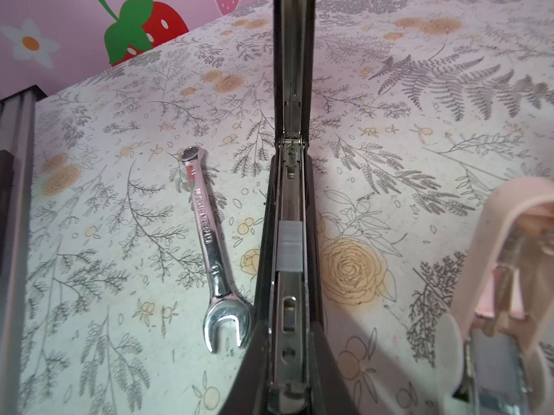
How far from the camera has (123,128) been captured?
288 millimetres

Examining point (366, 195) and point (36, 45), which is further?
point (36, 45)

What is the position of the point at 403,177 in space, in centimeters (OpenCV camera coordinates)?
(9.0, -2.0, 16.2)

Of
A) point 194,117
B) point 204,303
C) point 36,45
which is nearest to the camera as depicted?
point 204,303

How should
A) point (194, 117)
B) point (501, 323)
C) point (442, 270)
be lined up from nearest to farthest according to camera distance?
point (501, 323) → point (442, 270) → point (194, 117)

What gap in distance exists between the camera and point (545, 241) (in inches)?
2.67

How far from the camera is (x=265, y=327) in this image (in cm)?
9.0

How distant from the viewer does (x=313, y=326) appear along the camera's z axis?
8.8 cm

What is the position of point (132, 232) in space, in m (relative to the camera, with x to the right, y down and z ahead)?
(-0.111, 0.018, 0.190)

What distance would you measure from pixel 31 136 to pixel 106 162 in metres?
0.17

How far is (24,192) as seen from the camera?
0.25 metres

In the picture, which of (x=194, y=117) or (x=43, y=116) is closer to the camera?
(x=194, y=117)

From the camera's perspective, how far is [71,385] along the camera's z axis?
136mm

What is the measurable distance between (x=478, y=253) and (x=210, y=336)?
0.416 feet

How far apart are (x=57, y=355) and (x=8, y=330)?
0.158ft

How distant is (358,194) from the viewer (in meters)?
0.16

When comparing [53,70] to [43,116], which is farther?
[53,70]

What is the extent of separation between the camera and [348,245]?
143 millimetres

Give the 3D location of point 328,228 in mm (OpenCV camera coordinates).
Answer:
(34, 12, 153)

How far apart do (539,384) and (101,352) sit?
20.0 centimetres

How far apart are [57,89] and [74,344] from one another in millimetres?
494

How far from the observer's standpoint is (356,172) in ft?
0.57

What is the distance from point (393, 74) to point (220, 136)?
0.19m
